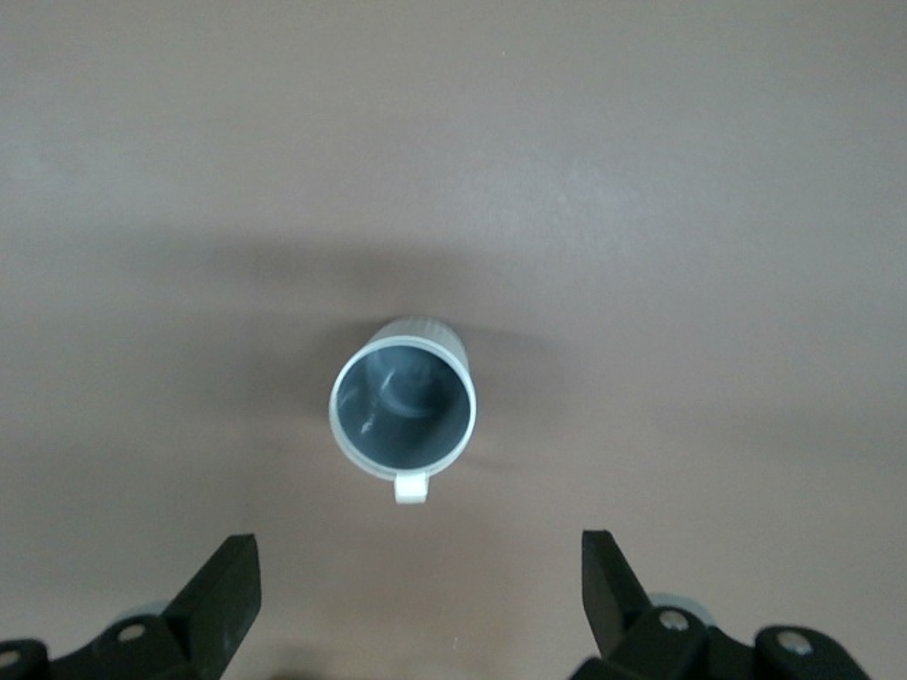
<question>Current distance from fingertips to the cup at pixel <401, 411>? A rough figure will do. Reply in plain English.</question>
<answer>Estimated at 10 inches.</answer>
